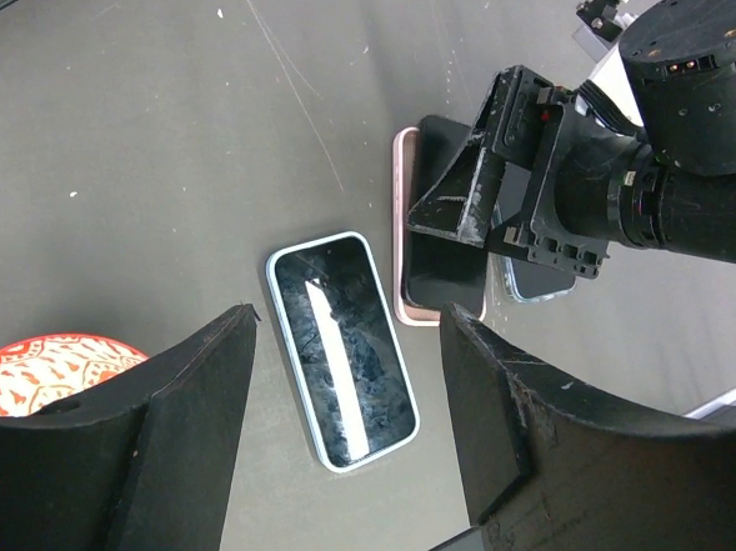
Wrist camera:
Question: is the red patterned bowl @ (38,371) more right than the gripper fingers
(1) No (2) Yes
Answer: (1) No

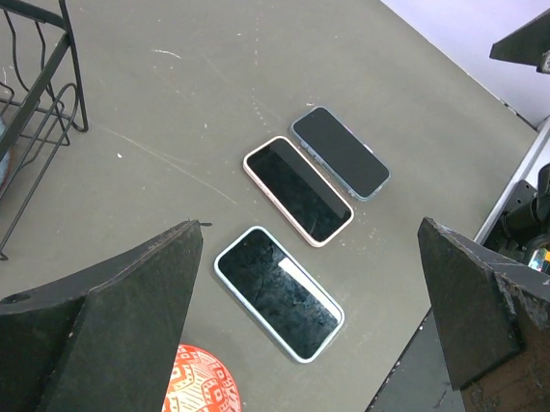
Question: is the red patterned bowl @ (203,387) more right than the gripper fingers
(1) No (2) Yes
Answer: (1) No

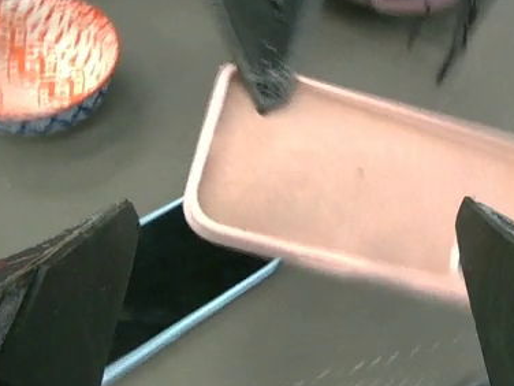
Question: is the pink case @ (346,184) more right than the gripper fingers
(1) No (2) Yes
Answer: (2) Yes

